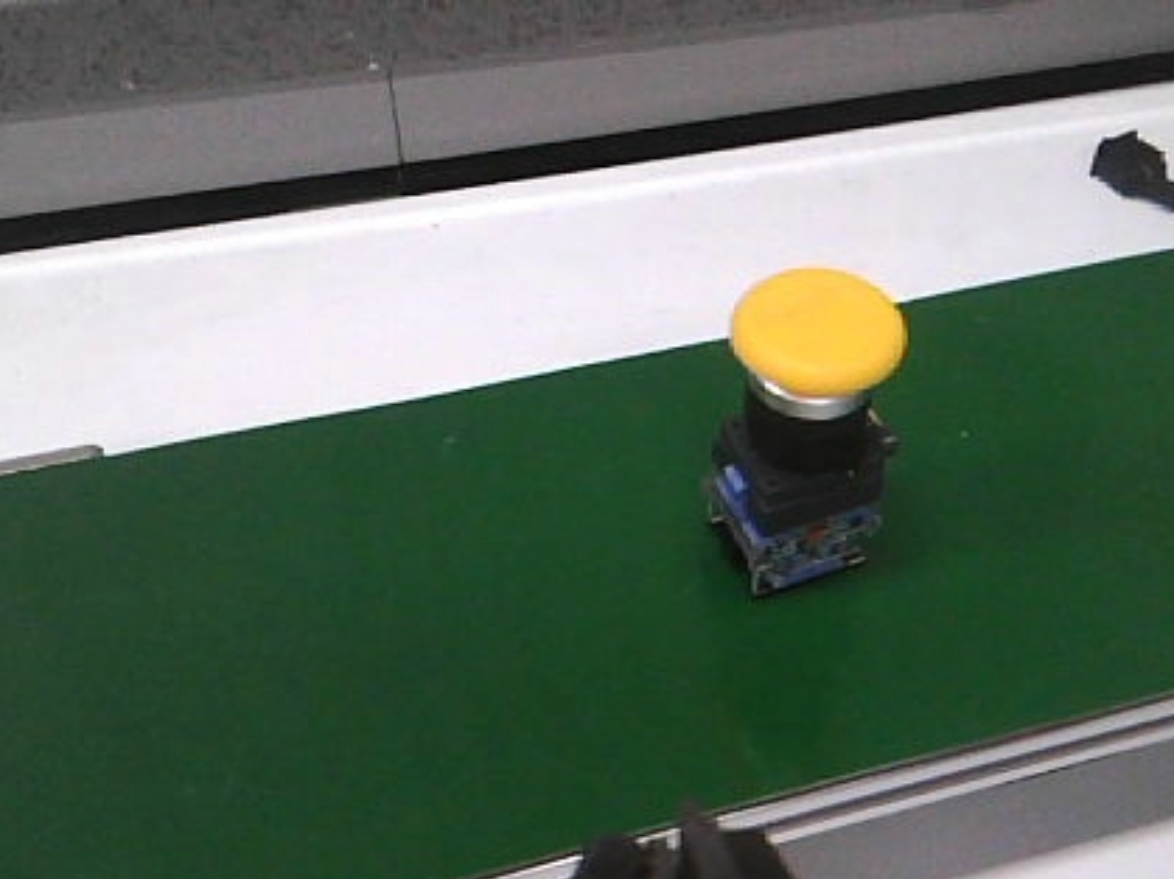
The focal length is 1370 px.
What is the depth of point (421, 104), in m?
0.527
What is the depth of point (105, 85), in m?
0.480
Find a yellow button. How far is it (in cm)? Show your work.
Pixel: (819, 334)
Edges: (732, 333), (906, 333)
Size in the image = 906 − 732 = 174 px
Real size ≈ 3.6 cm
Distance = focal length × real size / size in the image = 1370 × 3.6 / 174 = 28.3 cm
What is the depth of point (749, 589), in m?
0.345
